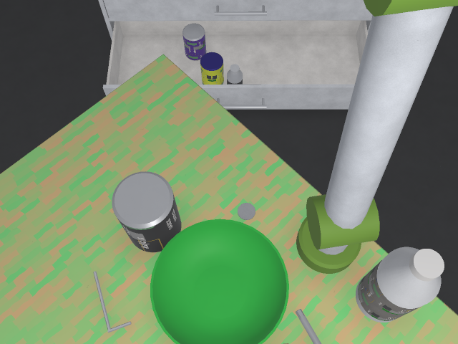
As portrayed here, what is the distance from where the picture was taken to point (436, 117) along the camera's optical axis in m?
1.600

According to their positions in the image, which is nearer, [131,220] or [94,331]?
[131,220]

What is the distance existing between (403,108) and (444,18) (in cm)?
8.4

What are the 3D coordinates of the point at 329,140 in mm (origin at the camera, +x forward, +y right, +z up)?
(1567, 324, 103)

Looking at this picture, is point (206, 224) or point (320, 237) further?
point (206, 224)

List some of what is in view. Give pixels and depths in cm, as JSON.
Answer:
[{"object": "hex key", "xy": [104, 308], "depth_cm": 63.0}, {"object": "can", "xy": [147, 210], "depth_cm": 57.4}]

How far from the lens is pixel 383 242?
1421 mm

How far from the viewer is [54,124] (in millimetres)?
1598

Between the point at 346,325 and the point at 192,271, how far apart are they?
0.692 feet

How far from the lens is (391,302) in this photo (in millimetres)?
531

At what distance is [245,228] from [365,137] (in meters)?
0.265

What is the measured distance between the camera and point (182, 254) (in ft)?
2.115

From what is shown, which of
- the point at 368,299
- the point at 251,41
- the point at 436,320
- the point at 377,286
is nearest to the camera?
the point at 377,286

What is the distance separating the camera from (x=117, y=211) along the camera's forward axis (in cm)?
57.4

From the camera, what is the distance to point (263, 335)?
58.7 centimetres

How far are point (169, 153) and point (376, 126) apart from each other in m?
0.395

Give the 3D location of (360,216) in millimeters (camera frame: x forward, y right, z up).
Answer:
(525, 142, -48)

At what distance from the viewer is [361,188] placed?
1.550 feet
